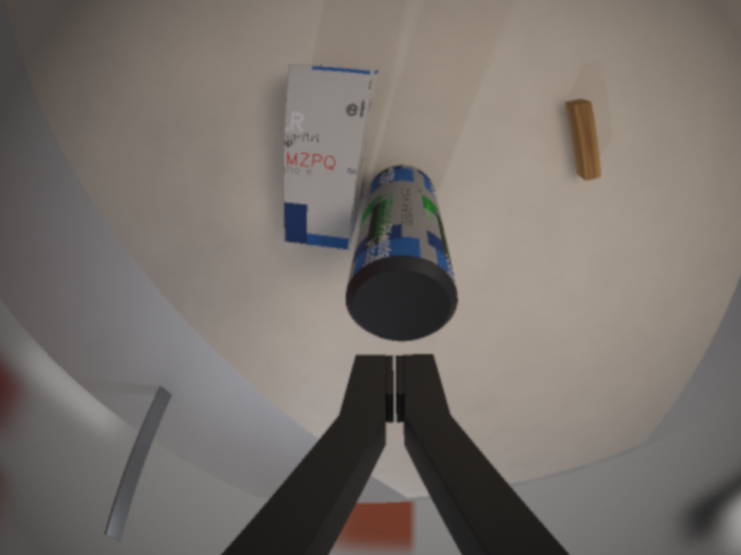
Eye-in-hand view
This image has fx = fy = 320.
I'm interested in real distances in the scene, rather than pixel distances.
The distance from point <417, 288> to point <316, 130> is 0.113 meters.
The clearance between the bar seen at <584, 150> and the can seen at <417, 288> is 0.122 meters.
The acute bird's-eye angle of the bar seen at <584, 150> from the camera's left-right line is 65°.
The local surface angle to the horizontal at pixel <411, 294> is 0°.
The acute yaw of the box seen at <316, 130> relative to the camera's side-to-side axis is 83°.
